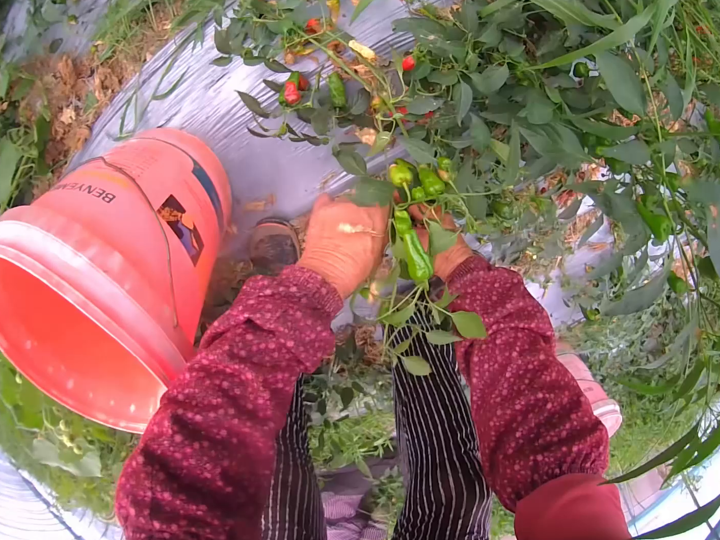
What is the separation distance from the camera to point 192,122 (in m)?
0.408

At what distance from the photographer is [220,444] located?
169 millimetres

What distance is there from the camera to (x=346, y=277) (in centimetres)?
27.7

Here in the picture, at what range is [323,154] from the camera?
0.479 metres

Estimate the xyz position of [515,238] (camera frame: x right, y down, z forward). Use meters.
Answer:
(0.317, -0.065, 0.586)

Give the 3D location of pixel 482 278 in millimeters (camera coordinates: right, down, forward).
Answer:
(126, 9, 305)

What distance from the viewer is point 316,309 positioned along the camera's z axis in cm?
24.5

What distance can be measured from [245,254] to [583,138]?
61.5 centimetres

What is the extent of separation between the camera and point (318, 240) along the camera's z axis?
0.289m

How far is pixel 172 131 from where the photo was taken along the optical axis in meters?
0.398

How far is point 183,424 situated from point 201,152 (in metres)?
0.401

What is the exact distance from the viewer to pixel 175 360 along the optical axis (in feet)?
0.747

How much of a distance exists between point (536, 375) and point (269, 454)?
9.18 inches

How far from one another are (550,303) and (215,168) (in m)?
0.809

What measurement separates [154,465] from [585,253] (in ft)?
2.826

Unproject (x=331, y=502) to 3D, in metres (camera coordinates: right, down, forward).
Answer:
(-0.132, 1.025, 1.107)

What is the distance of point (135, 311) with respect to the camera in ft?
0.648
